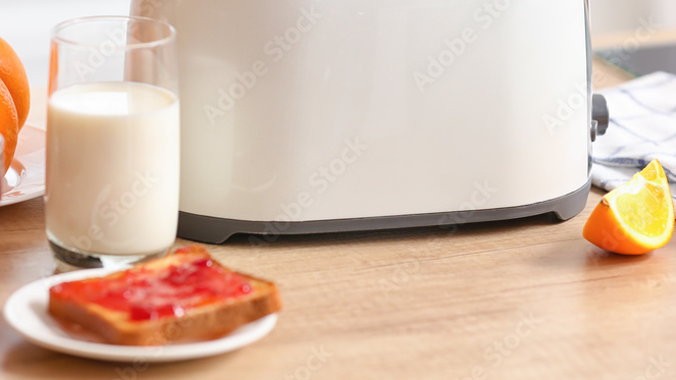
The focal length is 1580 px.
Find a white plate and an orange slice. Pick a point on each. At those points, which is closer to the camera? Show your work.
White plate: pixel (62, 341), depth ≈ 75.7 cm
Orange slice: pixel (634, 214), depth ≈ 88.9 cm
Compare the depths: 75.7 < 88.9
Closer to the camera: white plate
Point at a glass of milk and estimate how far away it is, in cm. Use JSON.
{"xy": [112, 142], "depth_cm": 81.4}
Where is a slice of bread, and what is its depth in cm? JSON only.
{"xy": [165, 300], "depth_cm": 77.2}
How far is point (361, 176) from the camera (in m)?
0.881
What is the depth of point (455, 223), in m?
0.916
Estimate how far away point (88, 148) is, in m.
0.814
